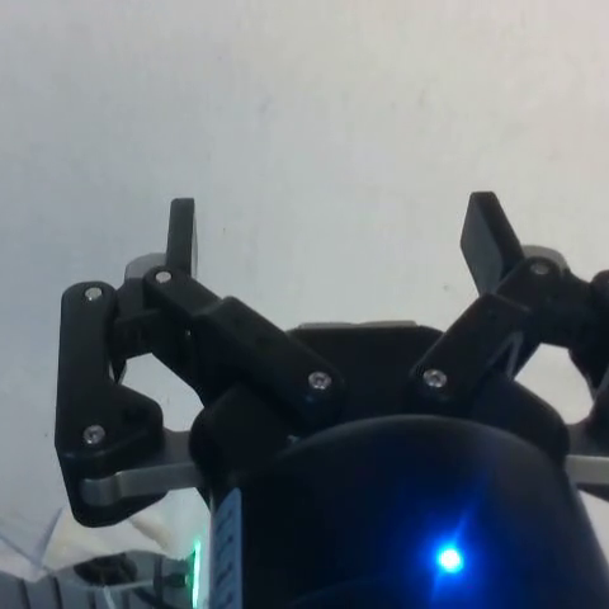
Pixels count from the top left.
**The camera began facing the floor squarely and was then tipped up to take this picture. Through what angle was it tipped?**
approx. 41°

